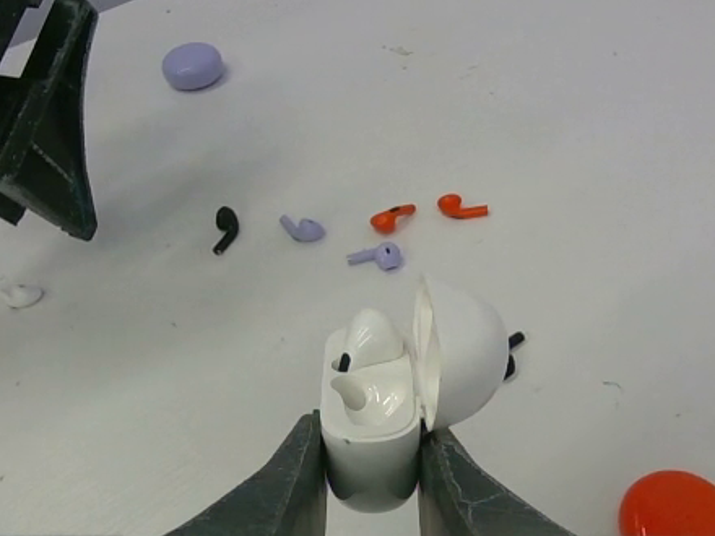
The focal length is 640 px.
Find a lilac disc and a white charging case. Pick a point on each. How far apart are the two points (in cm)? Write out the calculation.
Lilac disc: pixel (192, 65), depth ≈ 50.3 cm
White charging case: pixel (381, 453), depth ≈ 12.3 cm
Difference in the image plane ≈ 29.3 cm
Depth difference = 50.3 - 12.3 = 38.0 cm
Straight-line distance = √(difference in the image plane² + depth difference²) = √(29.3² + 38.0²) = 48.0 cm
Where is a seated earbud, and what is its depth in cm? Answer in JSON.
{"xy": [374, 338], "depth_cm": 14.1}
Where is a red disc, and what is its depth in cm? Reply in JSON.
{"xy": [681, 504], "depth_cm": 26.6}
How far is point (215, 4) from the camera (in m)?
0.60
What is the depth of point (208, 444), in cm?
32.0
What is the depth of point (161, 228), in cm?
41.9
